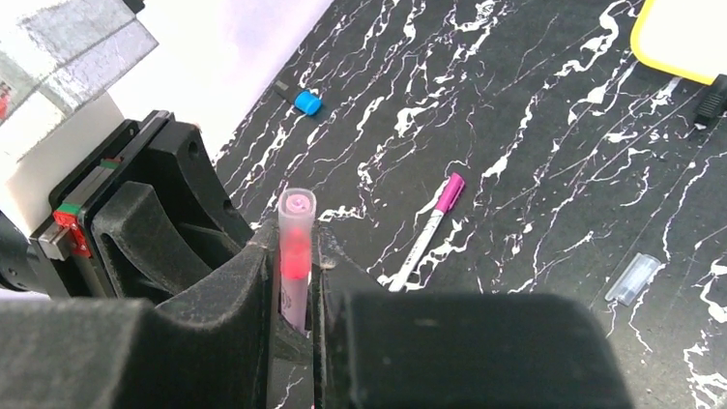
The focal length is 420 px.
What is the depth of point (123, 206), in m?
0.133
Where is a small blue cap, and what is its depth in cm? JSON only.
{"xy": [306, 102], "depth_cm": 57.1}
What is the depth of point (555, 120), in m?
0.397
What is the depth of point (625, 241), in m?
0.326
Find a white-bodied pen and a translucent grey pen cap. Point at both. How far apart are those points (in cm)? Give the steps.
White-bodied pen: at (454, 186), depth ≈ 41.2 cm
Translucent grey pen cap: at (637, 276), depth ≈ 30.6 cm
Gap in the image plane ≈ 12.1 cm
Depth gap = 41.2 − 30.6 = 10.6 cm
Distance = √(gap in the image plane² + depth gap²) = √(12.1² + 10.6²) = 16.1 cm
